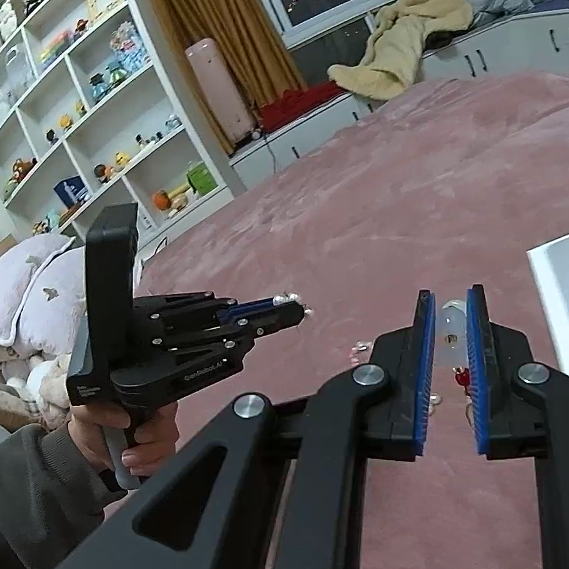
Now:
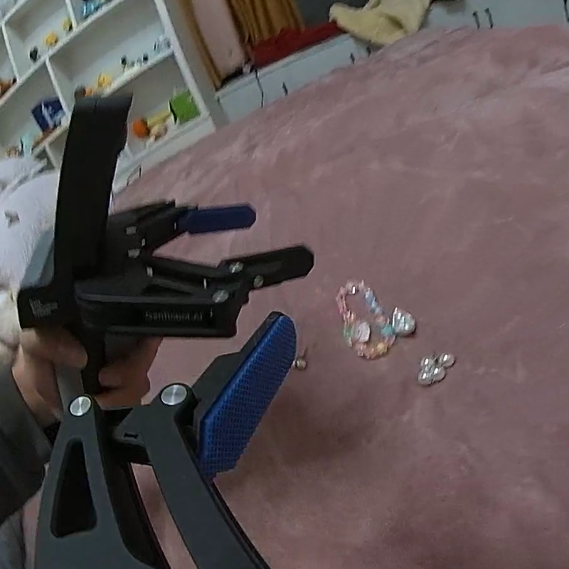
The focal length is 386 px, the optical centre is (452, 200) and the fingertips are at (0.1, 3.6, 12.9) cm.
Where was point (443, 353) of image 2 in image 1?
[433, 394]
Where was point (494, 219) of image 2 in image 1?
[474, 280]
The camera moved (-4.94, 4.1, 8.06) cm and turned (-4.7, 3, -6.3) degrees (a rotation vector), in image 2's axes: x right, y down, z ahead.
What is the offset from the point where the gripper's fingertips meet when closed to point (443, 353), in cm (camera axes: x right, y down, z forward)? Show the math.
Match in image 1: (433, 394)
Lens distortion: too large to triangulate
Estimated depth ~ 28.1 cm
Right of the camera ~ -0.7 cm
Down from the camera ~ 11.8 cm
From the fingertips = (right, down, depth) - fingertips = (-0.7, 11.8, 28.1) - (0.1, 3.6, 12.9) = (-0.8, 8.2, 15.2) cm
Is that point where the fingertips would close? no
